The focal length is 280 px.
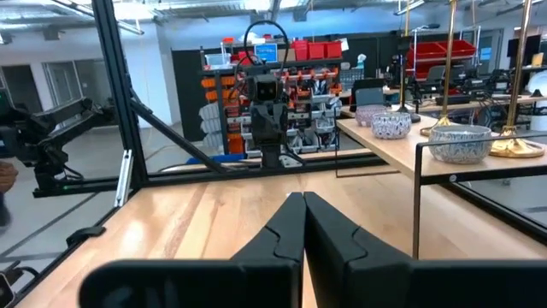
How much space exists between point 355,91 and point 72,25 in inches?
185.53

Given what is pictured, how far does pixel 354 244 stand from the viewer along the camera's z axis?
65 millimetres

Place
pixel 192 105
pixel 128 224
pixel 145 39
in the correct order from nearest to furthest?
pixel 128 224 < pixel 192 105 < pixel 145 39

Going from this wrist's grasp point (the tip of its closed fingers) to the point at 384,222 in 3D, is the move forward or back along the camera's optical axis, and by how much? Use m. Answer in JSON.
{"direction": "forward", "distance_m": 0.380}

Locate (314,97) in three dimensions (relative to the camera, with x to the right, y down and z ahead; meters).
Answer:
(0.334, -0.473, 2.285)

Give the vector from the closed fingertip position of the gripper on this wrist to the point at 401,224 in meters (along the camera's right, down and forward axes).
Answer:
(0.211, 0.102, 0.371)

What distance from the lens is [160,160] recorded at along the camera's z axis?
3.535 meters

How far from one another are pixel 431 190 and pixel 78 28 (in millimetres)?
5584

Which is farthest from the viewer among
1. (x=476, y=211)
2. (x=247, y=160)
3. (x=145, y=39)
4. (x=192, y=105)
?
(x=145, y=39)

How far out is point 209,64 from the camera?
2875mm

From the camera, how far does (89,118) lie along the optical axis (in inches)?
30.80

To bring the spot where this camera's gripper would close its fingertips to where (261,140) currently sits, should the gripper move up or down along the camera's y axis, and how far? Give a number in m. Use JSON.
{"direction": "up", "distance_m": 0.058}

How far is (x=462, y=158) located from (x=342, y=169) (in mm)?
465

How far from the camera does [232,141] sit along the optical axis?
288.8 centimetres

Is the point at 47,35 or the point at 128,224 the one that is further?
the point at 47,35

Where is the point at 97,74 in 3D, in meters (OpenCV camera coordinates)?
(-2.922, -1.344, 4.530)

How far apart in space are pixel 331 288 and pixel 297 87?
2.397m

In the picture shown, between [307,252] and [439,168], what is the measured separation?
0.276 m

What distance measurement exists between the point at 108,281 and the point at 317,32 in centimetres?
513.1

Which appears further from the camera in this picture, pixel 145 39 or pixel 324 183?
pixel 145 39

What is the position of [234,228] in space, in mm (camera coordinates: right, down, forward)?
(-74, 135, 512)

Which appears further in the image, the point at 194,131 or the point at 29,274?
the point at 194,131

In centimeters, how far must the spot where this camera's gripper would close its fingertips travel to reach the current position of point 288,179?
62.2

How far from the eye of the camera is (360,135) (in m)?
0.498

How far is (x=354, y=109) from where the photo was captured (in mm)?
2319

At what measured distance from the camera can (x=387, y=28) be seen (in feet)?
15.113

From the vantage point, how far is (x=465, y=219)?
483 mm
